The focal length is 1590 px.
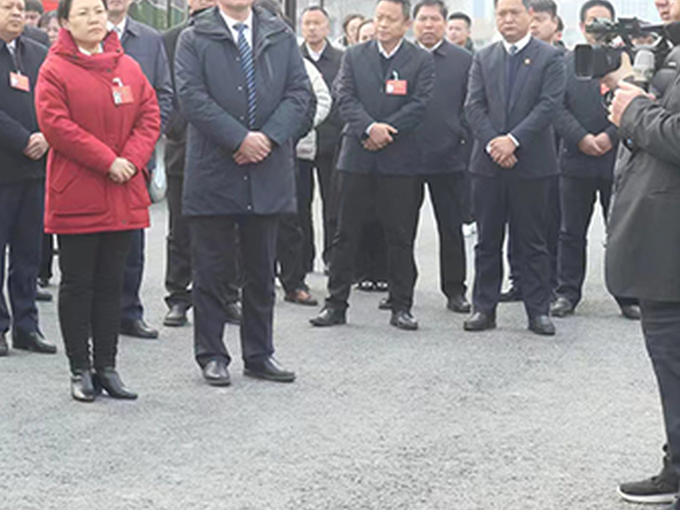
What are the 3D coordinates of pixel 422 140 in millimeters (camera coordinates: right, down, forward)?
(510, -711, 9873)

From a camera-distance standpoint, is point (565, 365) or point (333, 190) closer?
point (565, 365)

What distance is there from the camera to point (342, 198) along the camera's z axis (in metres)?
9.86

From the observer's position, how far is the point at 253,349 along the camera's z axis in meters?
7.85

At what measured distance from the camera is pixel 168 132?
379 inches

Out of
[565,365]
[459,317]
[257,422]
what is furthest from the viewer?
[459,317]

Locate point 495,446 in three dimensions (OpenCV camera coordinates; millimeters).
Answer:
(630, 779, 6544)

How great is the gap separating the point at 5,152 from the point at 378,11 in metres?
2.53

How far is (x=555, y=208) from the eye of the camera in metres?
10.7

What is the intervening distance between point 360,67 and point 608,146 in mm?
1661

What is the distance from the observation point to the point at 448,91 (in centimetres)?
1014

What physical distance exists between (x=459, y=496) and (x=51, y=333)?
3.89 metres

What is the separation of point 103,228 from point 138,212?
0.24 metres

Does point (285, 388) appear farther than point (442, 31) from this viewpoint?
No

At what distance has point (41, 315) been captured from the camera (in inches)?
380

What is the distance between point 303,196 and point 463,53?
1.69 meters

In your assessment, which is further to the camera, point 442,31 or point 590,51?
point 442,31

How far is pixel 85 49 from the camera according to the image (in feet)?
23.9

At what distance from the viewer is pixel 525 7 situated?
9.62 metres

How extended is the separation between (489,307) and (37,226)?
107 inches

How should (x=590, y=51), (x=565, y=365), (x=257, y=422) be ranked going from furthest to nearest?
1. (x=565, y=365)
2. (x=257, y=422)
3. (x=590, y=51)

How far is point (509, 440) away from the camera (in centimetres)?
666

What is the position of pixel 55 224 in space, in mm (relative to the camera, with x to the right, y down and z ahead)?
(-1302, -138, 7221)
